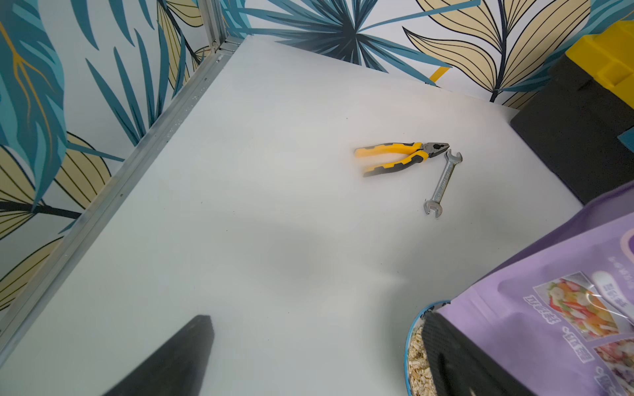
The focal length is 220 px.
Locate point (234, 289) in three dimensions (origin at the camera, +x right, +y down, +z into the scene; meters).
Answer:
(-0.097, 0.103, 0.261)

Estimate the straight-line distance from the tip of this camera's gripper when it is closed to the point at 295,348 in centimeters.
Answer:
18.1

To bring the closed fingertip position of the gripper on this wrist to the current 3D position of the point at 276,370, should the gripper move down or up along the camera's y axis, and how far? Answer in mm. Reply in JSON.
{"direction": "down", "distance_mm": 119}

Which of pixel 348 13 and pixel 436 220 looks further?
pixel 348 13

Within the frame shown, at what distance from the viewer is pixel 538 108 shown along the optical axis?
1.358 ft

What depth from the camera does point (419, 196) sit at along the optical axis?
1.171 ft

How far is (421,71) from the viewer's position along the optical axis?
1.661 feet

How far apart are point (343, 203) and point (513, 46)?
0.464 meters

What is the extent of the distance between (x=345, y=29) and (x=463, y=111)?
0.990 ft

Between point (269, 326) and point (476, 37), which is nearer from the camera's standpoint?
point (269, 326)

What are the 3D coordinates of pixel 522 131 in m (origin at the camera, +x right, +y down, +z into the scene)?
(0.417, -0.123, 0.449)

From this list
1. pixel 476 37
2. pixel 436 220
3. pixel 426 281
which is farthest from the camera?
pixel 476 37

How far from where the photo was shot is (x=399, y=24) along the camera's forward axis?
1.461ft

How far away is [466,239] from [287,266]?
266 mm

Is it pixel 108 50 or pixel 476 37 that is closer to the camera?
pixel 108 50

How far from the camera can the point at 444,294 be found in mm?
289

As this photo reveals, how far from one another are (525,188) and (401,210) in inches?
9.84

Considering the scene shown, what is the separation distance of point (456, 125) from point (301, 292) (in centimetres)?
43.1

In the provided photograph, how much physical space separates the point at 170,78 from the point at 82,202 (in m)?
0.258

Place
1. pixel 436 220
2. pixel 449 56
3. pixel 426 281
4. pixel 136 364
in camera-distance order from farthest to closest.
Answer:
pixel 449 56 → pixel 436 220 → pixel 426 281 → pixel 136 364

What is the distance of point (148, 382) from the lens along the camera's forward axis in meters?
0.061

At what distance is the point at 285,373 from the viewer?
23.0cm

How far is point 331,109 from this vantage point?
428 millimetres

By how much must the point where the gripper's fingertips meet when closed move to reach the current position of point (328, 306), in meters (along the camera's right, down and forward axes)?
(0.013, 0.072, 0.169)

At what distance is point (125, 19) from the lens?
12.82 inches

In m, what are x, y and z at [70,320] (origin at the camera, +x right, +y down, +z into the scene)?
(-0.255, 0.120, 0.229)

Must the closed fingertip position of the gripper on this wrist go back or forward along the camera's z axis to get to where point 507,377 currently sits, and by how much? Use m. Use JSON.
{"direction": "back", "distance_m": 0.033}
